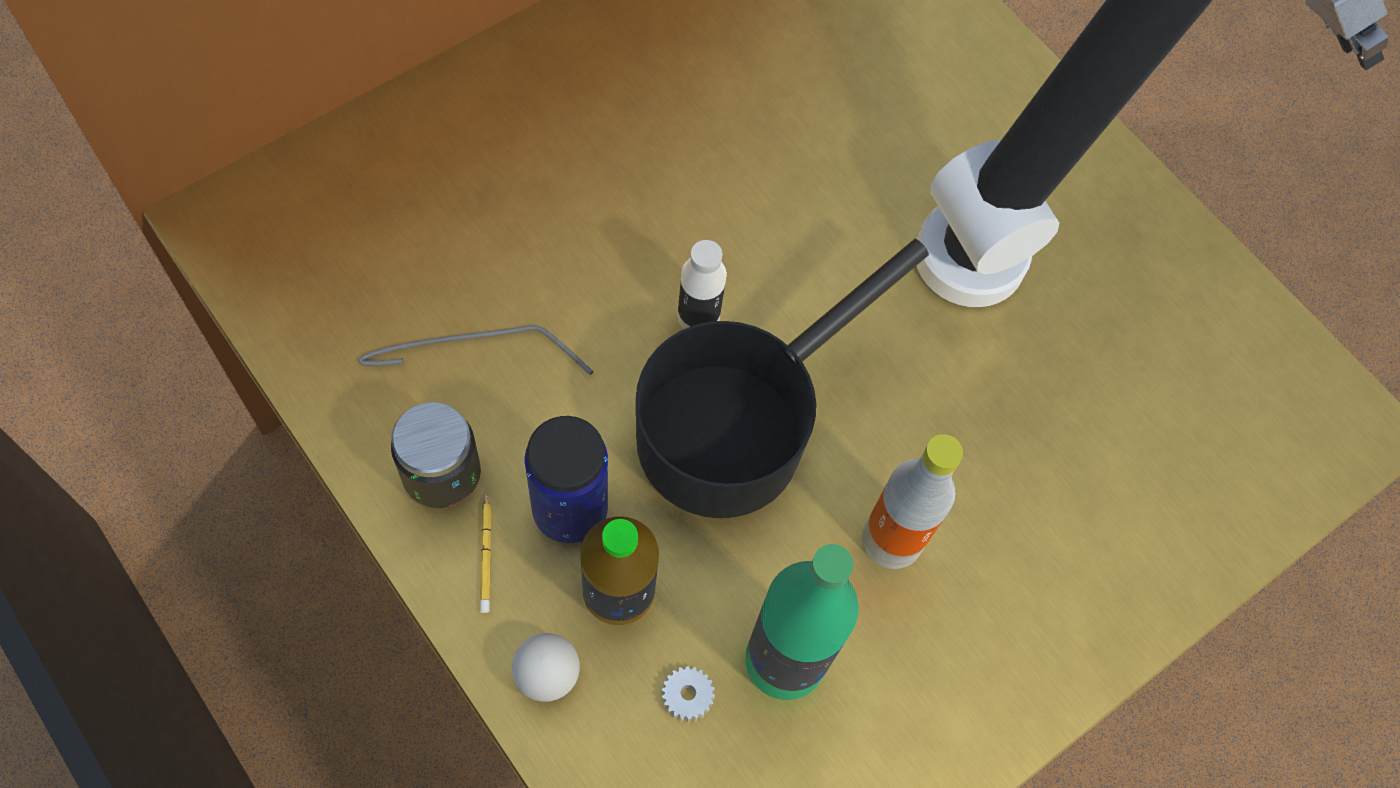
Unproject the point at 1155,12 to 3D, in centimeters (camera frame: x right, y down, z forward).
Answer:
(37.0, -31.0, 112.6)

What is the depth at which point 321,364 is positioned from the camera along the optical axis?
4.564 ft

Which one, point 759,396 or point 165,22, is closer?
point 165,22

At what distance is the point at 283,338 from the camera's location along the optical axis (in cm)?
140.0

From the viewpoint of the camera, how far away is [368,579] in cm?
192.0

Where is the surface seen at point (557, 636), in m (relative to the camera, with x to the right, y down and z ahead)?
(-0.128, 0.218, 1.247)

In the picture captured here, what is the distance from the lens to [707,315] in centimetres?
139.3

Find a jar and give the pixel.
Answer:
(567, 478)

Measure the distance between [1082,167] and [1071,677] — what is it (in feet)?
1.894

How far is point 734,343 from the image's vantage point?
136.5cm

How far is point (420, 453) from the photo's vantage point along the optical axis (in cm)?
125.8

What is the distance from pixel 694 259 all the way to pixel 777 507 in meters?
0.256

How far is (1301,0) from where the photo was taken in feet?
8.040

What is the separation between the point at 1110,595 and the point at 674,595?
0.422 metres

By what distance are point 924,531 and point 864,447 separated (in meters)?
0.170

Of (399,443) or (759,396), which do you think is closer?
(399,443)

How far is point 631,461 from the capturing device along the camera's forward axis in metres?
1.368

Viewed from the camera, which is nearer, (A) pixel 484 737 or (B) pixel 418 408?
(B) pixel 418 408
